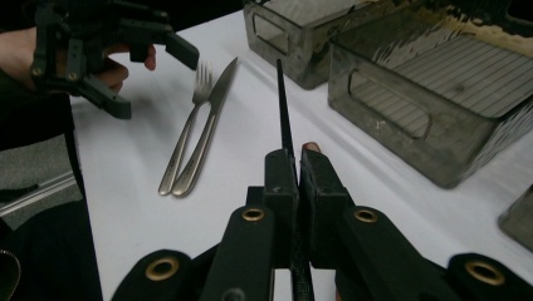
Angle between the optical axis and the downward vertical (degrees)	43 deg
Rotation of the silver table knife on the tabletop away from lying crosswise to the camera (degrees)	82 deg
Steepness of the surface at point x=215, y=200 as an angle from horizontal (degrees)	0 deg
